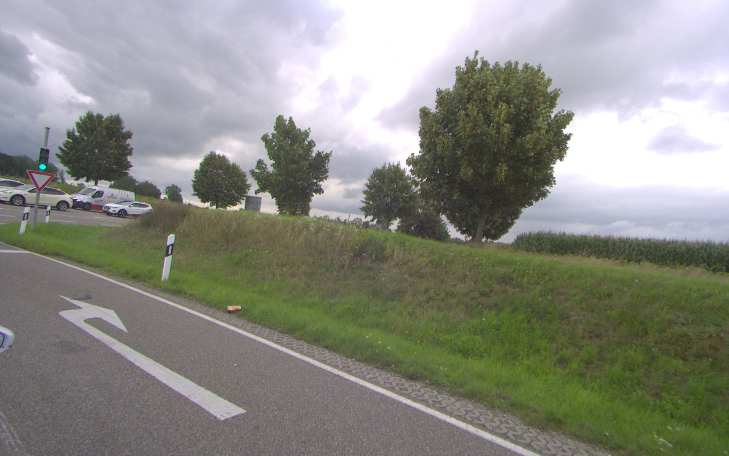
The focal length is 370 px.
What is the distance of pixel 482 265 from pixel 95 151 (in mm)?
51631

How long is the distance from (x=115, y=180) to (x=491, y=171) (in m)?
49.0

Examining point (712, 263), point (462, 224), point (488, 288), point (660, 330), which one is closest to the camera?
point (660, 330)

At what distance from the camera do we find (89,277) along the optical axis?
25.1 ft

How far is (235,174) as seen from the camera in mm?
61160

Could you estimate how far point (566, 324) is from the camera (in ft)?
19.8

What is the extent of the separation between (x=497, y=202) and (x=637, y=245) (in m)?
9.63

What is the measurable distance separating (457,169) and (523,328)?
1242 centimetres

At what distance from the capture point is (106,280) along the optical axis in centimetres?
760

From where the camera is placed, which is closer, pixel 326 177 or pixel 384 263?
pixel 384 263

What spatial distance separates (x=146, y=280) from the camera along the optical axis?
798 cm

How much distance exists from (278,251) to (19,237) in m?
8.36

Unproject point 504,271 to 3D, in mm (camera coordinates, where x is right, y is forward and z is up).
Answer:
(2826, 7673, -648)

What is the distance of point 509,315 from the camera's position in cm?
644

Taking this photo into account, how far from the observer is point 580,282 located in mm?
6837

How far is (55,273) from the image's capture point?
25.0 ft

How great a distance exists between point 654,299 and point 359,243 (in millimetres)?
6198

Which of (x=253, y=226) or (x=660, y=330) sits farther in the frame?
(x=253, y=226)

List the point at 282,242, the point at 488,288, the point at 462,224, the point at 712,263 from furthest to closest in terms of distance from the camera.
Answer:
the point at 462,224
the point at 712,263
the point at 282,242
the point at 488,288

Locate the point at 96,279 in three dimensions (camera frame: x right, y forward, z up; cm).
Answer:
(-542, 753, -80)

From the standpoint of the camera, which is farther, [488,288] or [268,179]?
[268,179]

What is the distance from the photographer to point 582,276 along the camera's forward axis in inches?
277

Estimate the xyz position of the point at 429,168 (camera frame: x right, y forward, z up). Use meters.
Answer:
(3.03, 18.00, 3.23)
